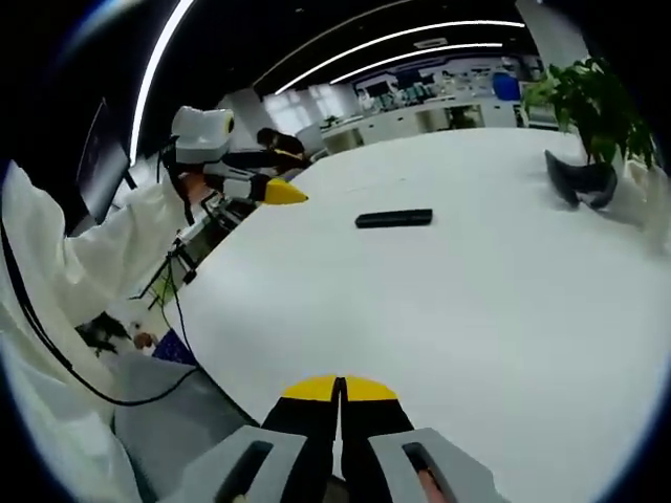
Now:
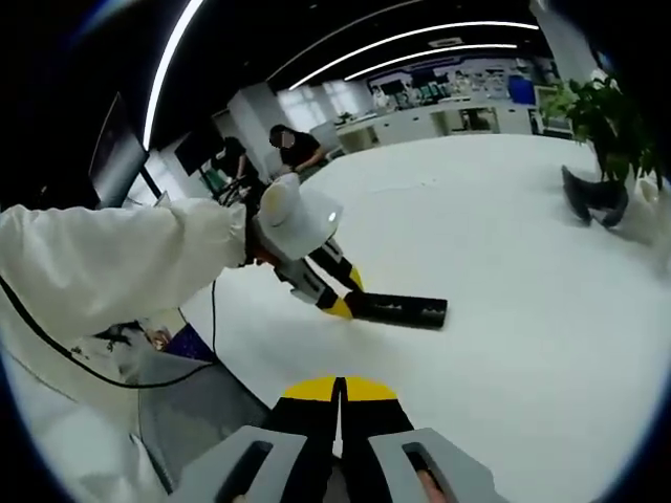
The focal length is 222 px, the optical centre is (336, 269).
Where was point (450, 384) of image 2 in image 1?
[434, 382]
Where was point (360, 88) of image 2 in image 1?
[346, 92]
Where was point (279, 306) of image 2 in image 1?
[258, 307]
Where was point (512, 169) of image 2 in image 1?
[495, 160]
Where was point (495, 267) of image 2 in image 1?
[479, 257]
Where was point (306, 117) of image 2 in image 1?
[293, 121]
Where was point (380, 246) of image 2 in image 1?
[358, 242]
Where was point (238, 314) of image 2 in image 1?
[219, 317]
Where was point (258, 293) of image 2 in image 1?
[238, 295]
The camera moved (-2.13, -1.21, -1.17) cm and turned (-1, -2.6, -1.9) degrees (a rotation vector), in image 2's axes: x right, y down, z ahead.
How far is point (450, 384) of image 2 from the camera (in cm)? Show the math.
Same point in image 1: (434, 382)
Lens distortion: too large to triangulate
Depth by eye ≈ 18.8 cm
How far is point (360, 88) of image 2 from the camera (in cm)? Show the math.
Same point in image 1: (346, 92)
Lens distortion: too large to triangulate
Depth by eye ≈ 395.1 cm
